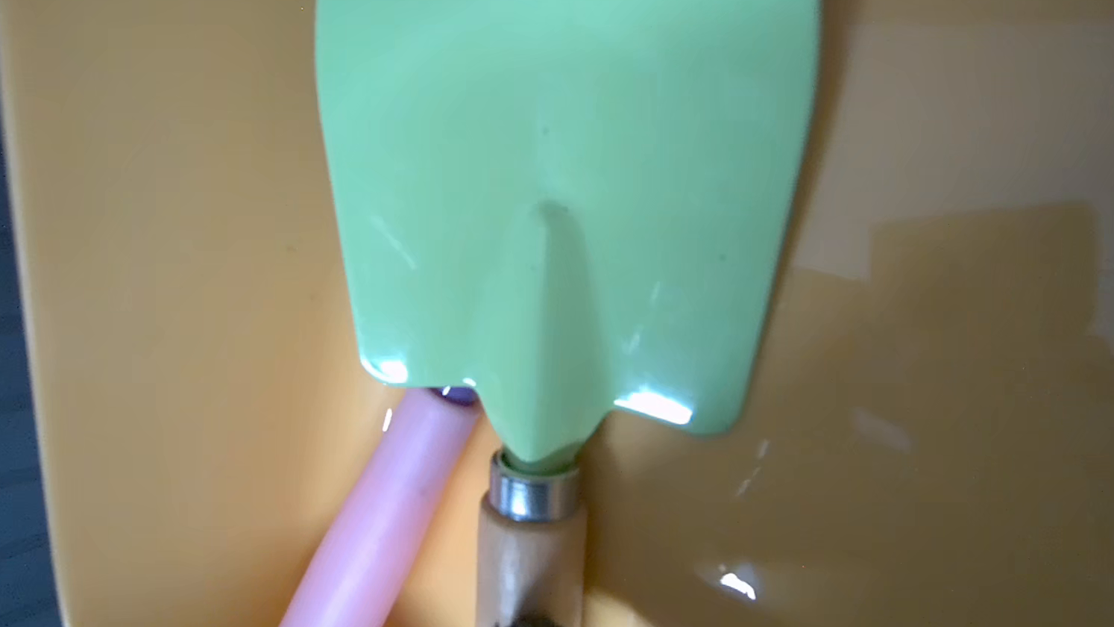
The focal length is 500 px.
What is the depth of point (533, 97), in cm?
7.2
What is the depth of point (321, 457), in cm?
14.1
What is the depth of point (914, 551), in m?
0.070
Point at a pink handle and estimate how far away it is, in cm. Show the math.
Location: (350, 587)
Endpoints: (321, 542), (402, 584)
Apparent span = sqrt((402 - 321)^2 + (584 - 542)^2) = 91 px
True span: about 2.3 cm
Distance from the camera = focal length * true span / apparent span = 500 * 2.3 / 91 = 12.6 cm
